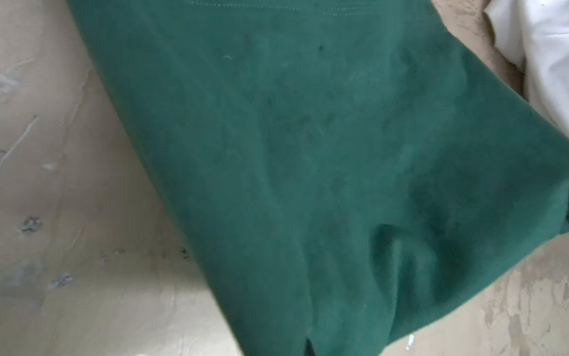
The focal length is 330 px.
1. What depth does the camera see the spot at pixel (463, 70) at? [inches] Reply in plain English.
From the lens, the spot at pixel (463, 70) is about 8.8 inches away.
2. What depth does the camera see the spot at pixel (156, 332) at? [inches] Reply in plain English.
From the lens, the spot at pixel (156, 332) is about 6.0 inches away.
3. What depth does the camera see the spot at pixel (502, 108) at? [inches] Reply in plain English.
From the lens, the spot at pixel (502, 108) is about 8.2 inches away.
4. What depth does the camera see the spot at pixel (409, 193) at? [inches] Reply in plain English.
From the lens, the spot at pixel (409, 193) is about 7.9 inches away.
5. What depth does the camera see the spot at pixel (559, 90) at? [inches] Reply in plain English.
From the lens, the spot at pixel (559, 90) is about 12.7 inches away.
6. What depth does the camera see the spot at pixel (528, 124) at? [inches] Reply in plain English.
From the lens, the spot at pixel (528, 124) is about 7.9 inches away.
